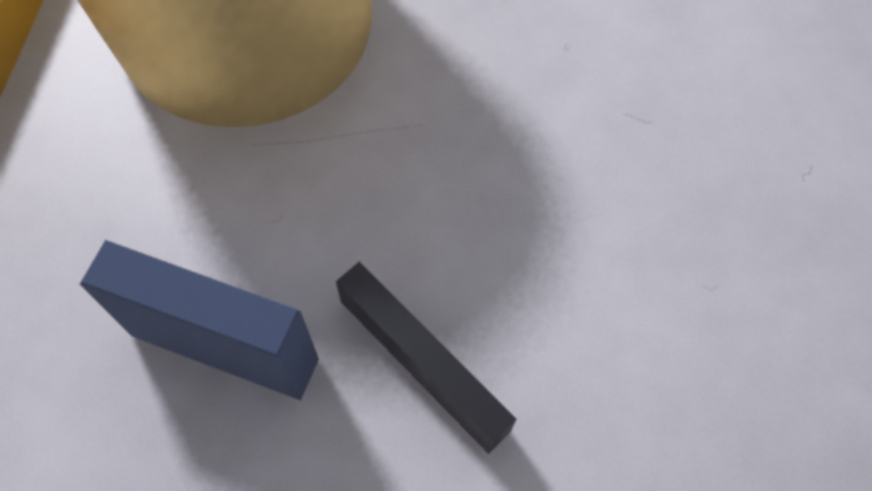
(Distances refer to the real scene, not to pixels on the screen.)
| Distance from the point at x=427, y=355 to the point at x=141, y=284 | 8.4 centimetres |
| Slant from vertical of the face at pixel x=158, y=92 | 4° |
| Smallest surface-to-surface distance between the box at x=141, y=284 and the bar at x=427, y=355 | 1.8 centimetres |
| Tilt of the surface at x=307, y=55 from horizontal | 86° |
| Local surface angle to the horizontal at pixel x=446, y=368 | 0° |
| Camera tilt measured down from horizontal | 66° |
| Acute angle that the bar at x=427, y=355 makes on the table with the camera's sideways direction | 46° |
